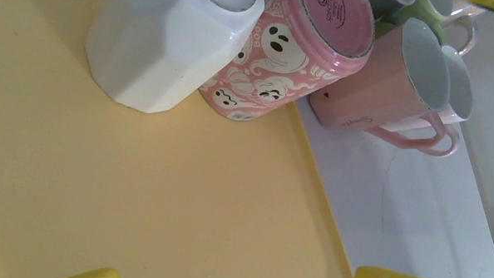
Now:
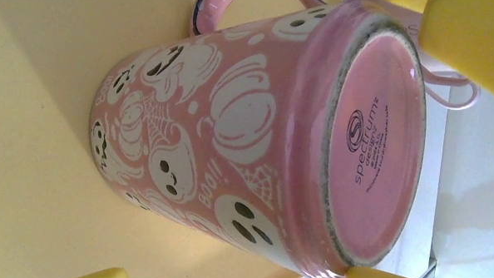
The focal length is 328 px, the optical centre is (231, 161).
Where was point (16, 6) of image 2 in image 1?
[66, 252]
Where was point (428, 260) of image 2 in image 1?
out of view
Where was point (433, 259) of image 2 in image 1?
out of view
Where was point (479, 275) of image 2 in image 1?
out of view
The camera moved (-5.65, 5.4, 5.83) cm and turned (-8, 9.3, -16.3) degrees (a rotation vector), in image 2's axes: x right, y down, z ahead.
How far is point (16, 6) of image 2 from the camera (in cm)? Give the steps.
Match in image 1: (66, 252)
Lens distortion: small
With the camera's turn undone = (66, 252) rotated by (8, -9.3, 16.3) degrees = (-17, 150)
Parallax in y = 150 - 6 = 144 px
Pixels from centre = 150 - 161 = -11 px
Depth = (focal length × move down - pixels from centre × move ahead) / parallax = (328 × 5.4 - (-11) × 5.83) / 144 = (1771.2 - (-64.13)) / 144 = 1835.33 / 144 = 12.7 cm
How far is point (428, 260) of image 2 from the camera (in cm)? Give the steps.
Match in image 1: out of view, so can't triangulate
Depth ≈ 63.2 cm
